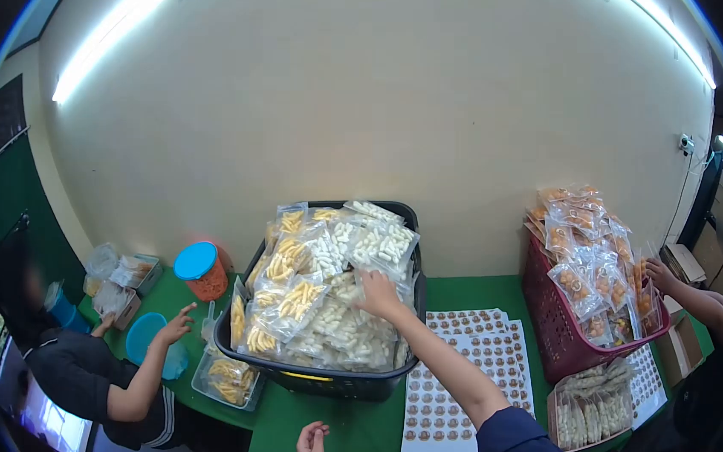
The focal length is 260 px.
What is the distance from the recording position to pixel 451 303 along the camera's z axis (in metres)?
0.880

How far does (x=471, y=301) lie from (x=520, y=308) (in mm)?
199

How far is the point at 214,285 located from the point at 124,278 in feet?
2.150

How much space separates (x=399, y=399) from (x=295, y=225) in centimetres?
57.4

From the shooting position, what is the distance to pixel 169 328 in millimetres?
561

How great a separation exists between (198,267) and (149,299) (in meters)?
0.546

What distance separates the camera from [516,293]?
867mm

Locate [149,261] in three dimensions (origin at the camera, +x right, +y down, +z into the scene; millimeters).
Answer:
(-1246, 183, 1149)

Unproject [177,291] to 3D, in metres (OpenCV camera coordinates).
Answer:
(-1.124, 0.377, 1.264)

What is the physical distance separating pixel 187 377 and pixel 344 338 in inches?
26.59

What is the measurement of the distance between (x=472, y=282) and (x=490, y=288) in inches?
3.11

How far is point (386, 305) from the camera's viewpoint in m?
0.451

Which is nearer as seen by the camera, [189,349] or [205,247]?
[189,349]

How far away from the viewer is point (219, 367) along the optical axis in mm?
628

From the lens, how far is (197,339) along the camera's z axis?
0.843 m

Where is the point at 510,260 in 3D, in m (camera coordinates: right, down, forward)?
(0.571, 0.123, 0.878)

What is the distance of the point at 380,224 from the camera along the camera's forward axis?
71.2cm

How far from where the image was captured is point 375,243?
2.127 ft

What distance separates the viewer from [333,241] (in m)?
0.665
